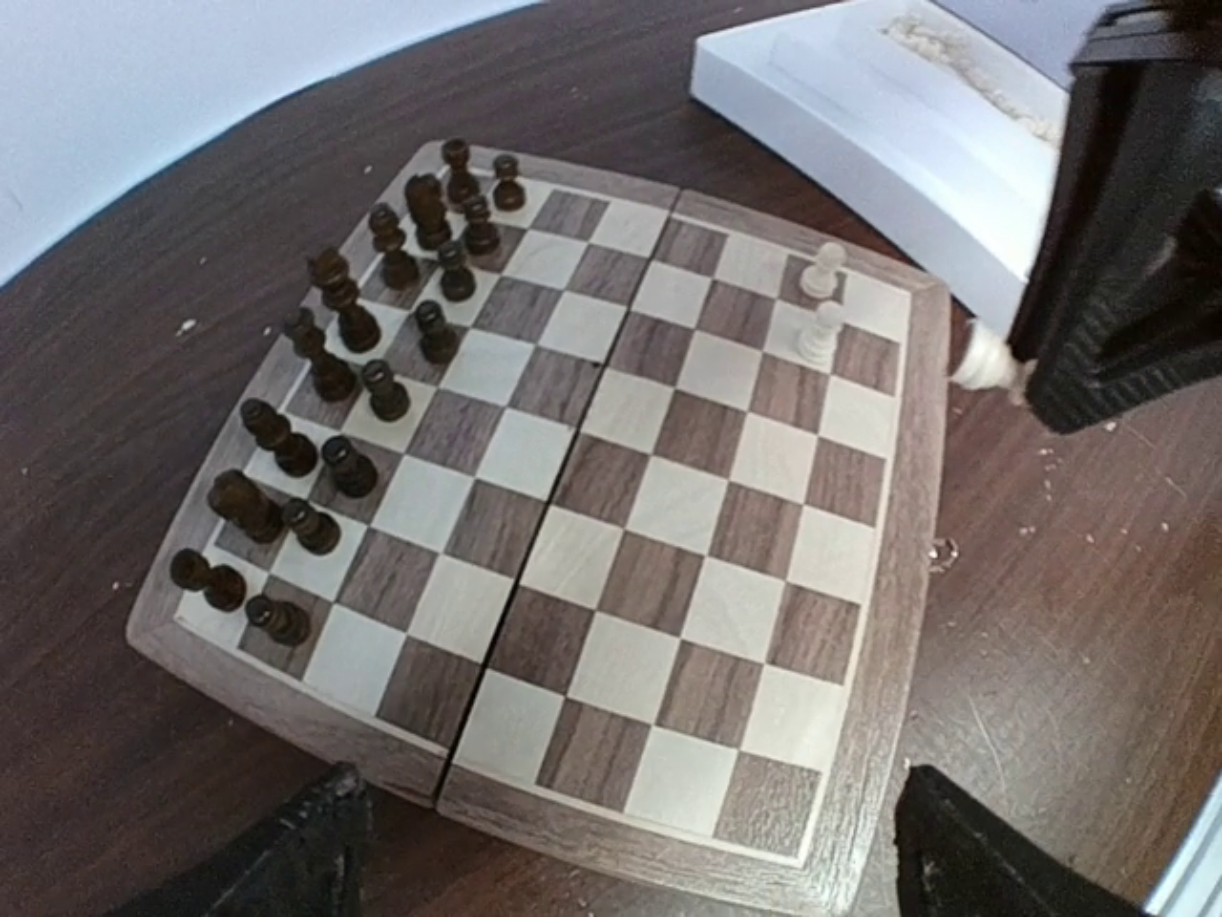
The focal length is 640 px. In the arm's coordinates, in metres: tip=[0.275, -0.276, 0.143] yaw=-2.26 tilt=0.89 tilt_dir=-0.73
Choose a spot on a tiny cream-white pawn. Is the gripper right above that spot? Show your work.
Tiny cream-white pawn: at (816, 281)
Going straight down, the gripper lands at: (618, 792)
Error right in the image ≈ 0.084 m
Error up in the image ≈ 0.203 m
Image right, in the arm's axes = (cos(yaw), sin(yaw)) = (cos(-2.26), sin(-2.26)) = (-0.636, -0.772)
Image up, in the arm's axes = (-sin(yaw), cos(yaw)) = (0.772, -0.636)
Move = error right × image right + error up × image up = 0.084 × (-0.636, -0.772) + 0.203 × (0.772, -0.636) = (0.103, -0.194) m
Target = tip + move = (0.275, -0.276) + (0.103, -0.194) = (0.378, -0.470) m
Distance to move = √(0.103² + (-0.194)²) = 0.220 m
Lined up (within 0.02 m)? 0.220 ≥ 0.02, so no
